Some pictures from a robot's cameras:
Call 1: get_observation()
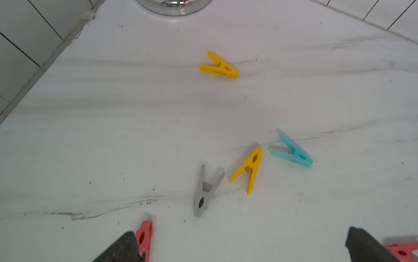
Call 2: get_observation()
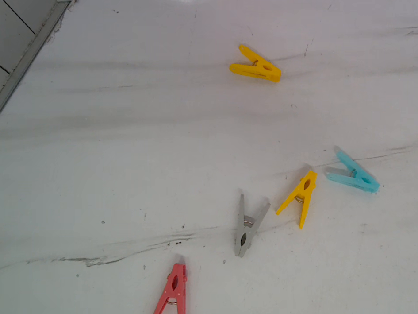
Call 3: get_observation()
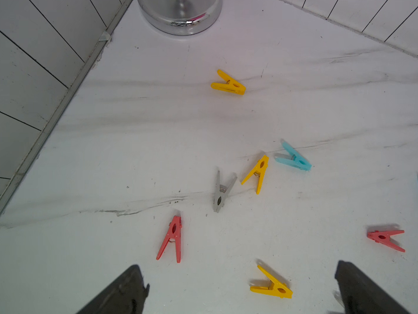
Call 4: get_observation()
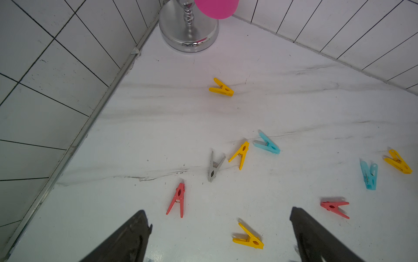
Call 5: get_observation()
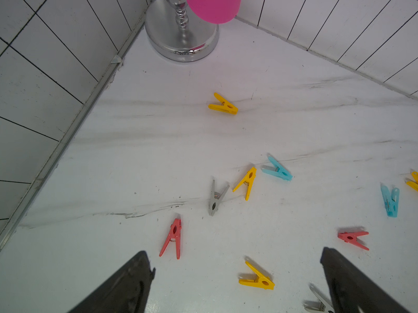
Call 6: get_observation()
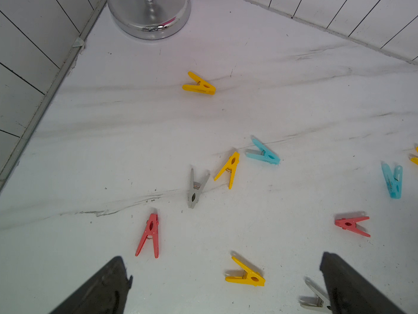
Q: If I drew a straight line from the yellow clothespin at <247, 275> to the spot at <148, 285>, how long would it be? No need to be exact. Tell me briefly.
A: Just about 0.14 m.
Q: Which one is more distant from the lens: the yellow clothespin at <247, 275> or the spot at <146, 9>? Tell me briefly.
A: The spot at <146, 9> sits farther back.
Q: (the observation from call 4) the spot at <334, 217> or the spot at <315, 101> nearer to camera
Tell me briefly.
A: It's the spot at <334, 217>.
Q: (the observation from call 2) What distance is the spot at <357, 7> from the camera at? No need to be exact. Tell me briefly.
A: 0.35 m or so.
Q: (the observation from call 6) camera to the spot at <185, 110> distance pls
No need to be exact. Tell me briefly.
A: 0.34 m from the camera.
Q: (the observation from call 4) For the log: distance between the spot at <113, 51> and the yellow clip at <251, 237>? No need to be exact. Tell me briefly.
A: Around 0.47 m.
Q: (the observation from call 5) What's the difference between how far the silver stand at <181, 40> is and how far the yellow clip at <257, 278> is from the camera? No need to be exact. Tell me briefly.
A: The silver stand at <181, 40> sits 0.09 m further back.
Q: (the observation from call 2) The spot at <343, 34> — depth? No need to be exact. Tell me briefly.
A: Its depth is about 0.34 m.
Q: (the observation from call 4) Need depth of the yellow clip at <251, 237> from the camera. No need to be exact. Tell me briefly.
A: The depth is 0.27 m.
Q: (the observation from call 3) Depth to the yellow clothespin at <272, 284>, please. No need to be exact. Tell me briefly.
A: That's 0.26 m.
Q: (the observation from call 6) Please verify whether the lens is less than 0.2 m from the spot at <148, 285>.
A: No
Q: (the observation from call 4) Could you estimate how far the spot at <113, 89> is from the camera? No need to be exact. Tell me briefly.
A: Approximately 0.36 m.
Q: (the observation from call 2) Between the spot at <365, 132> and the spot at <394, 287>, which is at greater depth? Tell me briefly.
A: The spot at <365, 132> is deeper.
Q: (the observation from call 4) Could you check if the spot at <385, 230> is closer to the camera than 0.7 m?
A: Yes
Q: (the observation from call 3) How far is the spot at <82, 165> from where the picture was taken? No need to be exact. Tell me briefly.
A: Roughly 0.31 m.
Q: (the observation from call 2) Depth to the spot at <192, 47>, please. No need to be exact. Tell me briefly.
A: 0.36 m or so.
